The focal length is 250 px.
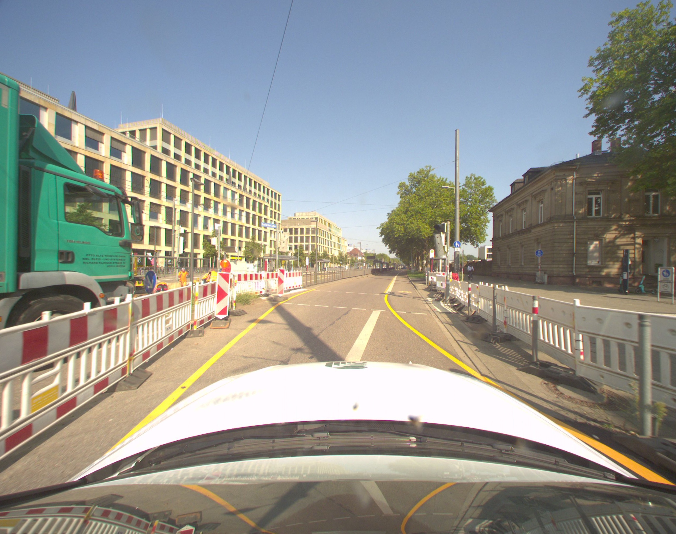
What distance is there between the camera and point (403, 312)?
363 inches

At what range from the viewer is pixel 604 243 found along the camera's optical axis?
20253 mm

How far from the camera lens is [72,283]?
148 inches

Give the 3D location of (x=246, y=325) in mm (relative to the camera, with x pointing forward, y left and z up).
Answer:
(6550, 2502, -1527)

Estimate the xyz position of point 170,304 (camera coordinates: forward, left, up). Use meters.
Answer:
(8.91, 6.05, -1.34)

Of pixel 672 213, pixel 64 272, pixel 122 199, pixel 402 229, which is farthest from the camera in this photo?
pixel 402 229

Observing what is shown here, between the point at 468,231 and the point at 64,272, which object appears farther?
the point at 468,231

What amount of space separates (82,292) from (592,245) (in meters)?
29.6

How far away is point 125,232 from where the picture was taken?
4.68 metres

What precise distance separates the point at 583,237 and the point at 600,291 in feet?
18.7

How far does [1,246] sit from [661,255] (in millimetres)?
33920

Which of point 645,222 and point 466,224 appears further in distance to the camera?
point 466,224

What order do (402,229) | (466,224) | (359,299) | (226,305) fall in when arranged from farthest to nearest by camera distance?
(466,224)
(402,229)
(359,299)
(226,305)

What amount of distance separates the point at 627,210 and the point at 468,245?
27.2 meters

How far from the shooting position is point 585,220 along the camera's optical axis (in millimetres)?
20316

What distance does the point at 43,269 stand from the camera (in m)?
3.48

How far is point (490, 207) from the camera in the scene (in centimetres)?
3983

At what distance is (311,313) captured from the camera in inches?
332

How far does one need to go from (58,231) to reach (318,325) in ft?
16.9

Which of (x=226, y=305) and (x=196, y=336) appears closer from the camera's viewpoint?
(x=196, y=336)

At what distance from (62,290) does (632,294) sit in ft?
82.5

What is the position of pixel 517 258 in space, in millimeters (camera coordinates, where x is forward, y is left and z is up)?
(28509, -19642, 751)

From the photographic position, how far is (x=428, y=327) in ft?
22.6
